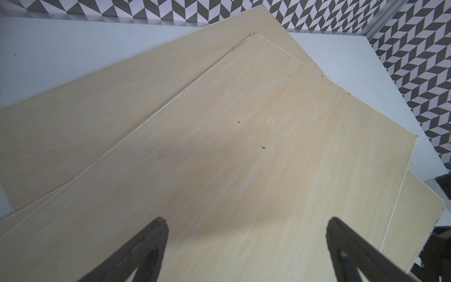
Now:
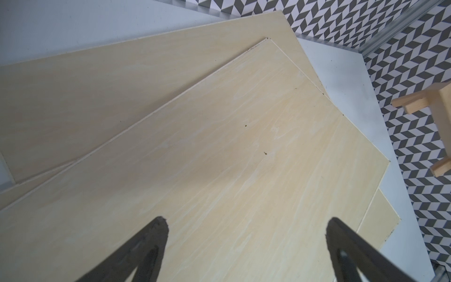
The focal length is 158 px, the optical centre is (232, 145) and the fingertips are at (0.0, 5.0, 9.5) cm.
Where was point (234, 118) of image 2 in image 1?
[225, 117]
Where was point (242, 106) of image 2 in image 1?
[234, 103]
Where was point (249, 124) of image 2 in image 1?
[243, 120]
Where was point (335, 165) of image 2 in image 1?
[348, 150]
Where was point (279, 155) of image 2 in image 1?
[279, 147]
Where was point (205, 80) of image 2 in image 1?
[193, 84]
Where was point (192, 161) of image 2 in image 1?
[184, 166]
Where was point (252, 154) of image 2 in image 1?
[248, 150]
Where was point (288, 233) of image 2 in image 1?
[300, 235]
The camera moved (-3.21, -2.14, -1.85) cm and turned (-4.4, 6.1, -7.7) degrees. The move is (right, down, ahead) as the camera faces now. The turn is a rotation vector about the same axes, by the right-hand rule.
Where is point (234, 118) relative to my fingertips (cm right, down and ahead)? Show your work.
Match in image 1: (225, 117)
Lens distortion: small
Corrected for the turn = (225, 117) rotated by (4.4, -6.1, 7.7) degrees = (213, 102)
Disparity in x = 213 - 234 = -21 px
Pixels from centre = 213 - 232 = -19 px
Depth = (focal length * move right - pixels from centre * move ahead) / disparity = (158 * (-3.21) - (-19) * (-1.85)) / (-21) = (-507.18 - 35.15) / (-21) = -542.33 / (-21) = 25.8 cm
Right of the camera: about 0.2 cm
Down from the camera: about -4.1 cm
From the fingertips = (right, down, depth) - fingertips = (0.2, -4.1, 25.8) - (0.0, 5.0, 9.5) = (0.2, -9.1, 16.3) cm
Is that point where the fingertips would close? no
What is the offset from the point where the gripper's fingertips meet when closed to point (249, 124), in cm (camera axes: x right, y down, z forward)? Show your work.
Match in image 1: (243, 120)
Lens distortion: small
Corrected for the turn = (243, 120) rotated by (4.4, -6.1, 7.7) degrees = (230, 108)
Disparity in x = 230 - 249 = -19 px
Pixels from centre = 230 - 232 = -2 px
Depth = (focal length * move right - pixels from centre * move ahead) / disparity = (158 * (-3.21) - (-2) * (-1.85)) / (-19) = (-507.18 - 3.7) / (-19) = -510.88 / (-19) = 26.9 cm
Right of the camera: about 2.9 cm
Down from the camera: about -3.3 cm
From the fingertips = (right, down, depth) - fingertips = (2.9, -3.3, 26.9) - (0.0, 5.0, 9.5) = (2.9, -8.3, 17.4) cm
Is that point where the fingertips would close? no
